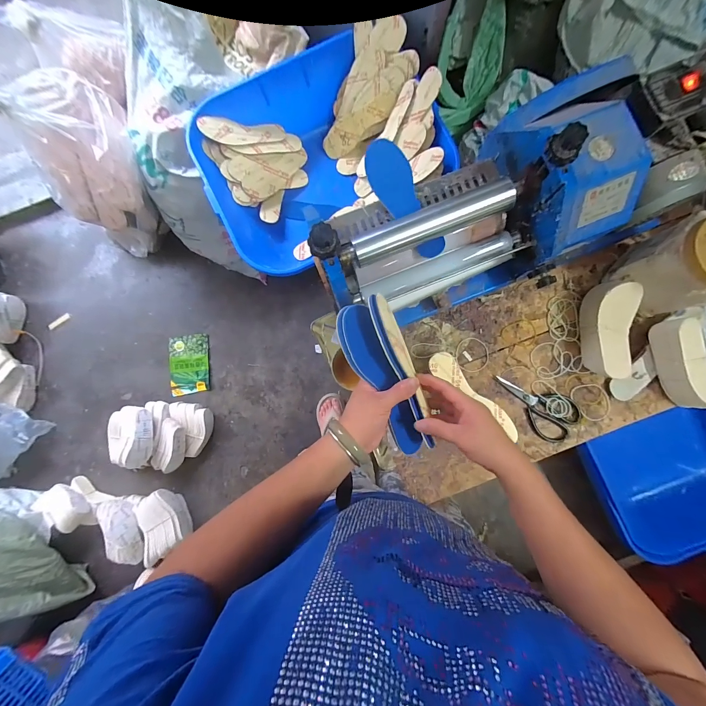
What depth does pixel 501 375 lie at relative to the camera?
649 mm

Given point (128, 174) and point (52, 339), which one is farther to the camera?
point (52, 339)

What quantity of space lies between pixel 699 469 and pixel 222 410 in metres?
1.87

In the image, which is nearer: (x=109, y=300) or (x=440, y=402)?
(x=440, y=402)

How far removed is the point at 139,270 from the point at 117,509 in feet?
3.37

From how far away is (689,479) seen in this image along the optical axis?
117.3 centimetres

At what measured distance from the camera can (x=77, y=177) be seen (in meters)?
0.98

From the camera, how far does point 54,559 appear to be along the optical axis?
125.8 centimetres

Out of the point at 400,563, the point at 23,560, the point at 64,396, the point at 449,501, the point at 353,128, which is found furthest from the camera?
the point at 64,396

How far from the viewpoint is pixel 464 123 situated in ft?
4.10

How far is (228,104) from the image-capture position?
845 millimetres

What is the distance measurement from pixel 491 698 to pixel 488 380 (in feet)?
1.82

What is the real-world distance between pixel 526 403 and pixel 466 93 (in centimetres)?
131.1

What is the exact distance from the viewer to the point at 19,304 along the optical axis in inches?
56.80

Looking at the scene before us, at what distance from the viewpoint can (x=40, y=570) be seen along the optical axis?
1222 millimetres

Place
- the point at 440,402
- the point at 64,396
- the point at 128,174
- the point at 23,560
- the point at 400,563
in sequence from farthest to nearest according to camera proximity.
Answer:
the point at 64,396 → the point at 23,560 → the point at 128,174 → the point at 440,402 → the point at 400,563

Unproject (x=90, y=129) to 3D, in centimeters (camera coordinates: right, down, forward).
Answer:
(-79.4, -67.4, 94.8)

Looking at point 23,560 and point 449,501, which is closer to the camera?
point 449,501

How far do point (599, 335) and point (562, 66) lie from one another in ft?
4.00

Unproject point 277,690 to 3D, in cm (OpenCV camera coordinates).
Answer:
(-3.5, 15.6, 14.5)

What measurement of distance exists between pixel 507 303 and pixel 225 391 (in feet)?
3.84

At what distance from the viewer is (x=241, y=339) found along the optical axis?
4.600 ft

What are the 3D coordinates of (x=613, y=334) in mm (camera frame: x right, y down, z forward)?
(491, -35, 592)
